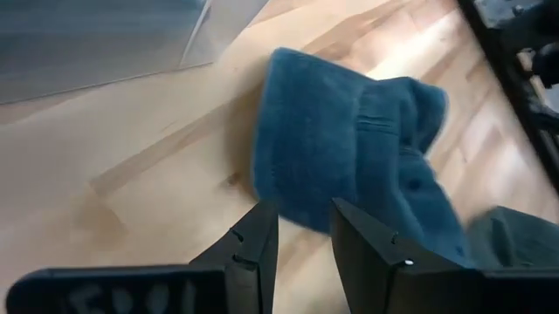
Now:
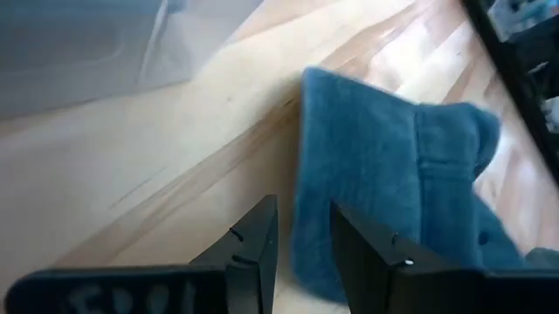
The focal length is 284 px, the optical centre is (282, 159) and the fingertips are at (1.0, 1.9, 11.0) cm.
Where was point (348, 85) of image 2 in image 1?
[309, 61]
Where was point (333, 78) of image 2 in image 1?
[298, 56]
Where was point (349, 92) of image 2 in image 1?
[308, 66]
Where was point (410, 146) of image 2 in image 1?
[351, 106]
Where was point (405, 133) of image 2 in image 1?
[350, 96]
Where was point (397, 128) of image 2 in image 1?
[344, 93]
